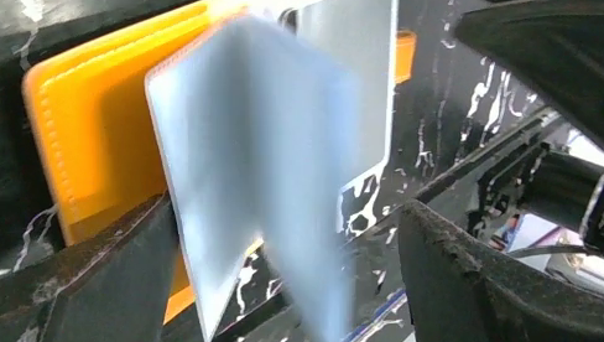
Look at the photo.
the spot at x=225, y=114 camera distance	15.1 centimetres.
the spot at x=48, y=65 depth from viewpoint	12.0 centimetres.
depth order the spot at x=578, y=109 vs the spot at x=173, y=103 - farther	The spot at x=578, y=109.
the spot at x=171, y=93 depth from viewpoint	13.1 centimetres.
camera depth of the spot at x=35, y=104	12.0 centimetres.
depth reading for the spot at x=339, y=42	20.0 centimetres.
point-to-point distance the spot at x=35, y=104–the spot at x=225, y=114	5.0 centimetres.
